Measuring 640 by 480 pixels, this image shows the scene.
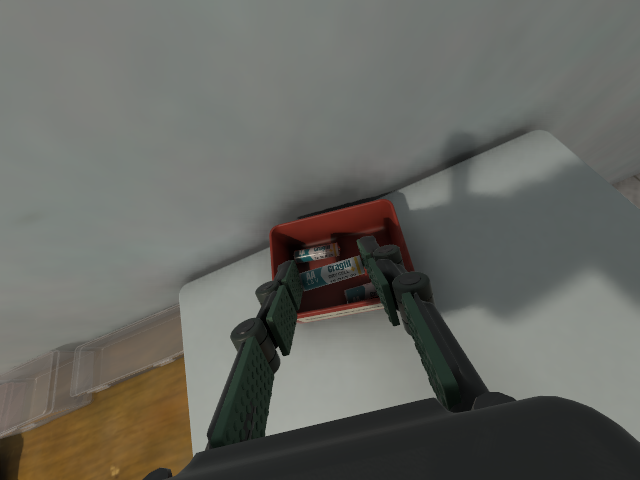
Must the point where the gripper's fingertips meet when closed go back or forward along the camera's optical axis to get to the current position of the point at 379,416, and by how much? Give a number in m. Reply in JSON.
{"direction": "back", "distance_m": 0.122}

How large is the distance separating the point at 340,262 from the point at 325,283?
1.9 cm

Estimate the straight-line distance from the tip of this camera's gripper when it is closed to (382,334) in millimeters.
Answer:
104

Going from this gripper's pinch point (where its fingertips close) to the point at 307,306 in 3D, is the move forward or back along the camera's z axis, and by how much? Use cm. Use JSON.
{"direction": "forward", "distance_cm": 8.5}

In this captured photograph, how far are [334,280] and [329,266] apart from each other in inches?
0.43

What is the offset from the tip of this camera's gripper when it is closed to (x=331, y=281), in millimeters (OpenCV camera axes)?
(1, 6, 14)

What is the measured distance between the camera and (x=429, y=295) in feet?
0.34

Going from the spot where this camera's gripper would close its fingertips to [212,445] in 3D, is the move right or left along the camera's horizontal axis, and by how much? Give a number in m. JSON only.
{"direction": "left", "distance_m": 0.037}

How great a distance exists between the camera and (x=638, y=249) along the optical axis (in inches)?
8.30

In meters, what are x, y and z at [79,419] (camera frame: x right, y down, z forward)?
(-0.344, 0.256, 0.349)

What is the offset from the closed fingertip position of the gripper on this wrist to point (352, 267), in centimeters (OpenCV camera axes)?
(1.7, -0.4, 1.0)

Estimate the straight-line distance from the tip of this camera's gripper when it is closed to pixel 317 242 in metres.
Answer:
0.11

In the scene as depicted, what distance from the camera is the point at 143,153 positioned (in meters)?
0.16

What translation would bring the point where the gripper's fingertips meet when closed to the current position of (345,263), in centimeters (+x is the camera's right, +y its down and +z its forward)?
(1.2, -0.7, 1.2)

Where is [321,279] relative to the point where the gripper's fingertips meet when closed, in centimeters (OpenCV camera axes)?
(-0.6, 0.5, 1.3)

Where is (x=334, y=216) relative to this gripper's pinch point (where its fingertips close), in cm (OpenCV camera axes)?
(0.7, -4.7, 6.7)

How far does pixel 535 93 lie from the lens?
0.780ft

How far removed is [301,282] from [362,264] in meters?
0.05

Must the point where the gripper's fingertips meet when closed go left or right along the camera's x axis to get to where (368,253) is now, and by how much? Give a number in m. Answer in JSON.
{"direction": "right", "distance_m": 0.023}

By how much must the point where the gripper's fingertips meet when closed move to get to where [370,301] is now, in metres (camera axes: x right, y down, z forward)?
(0.032, 0.024, 0.023)
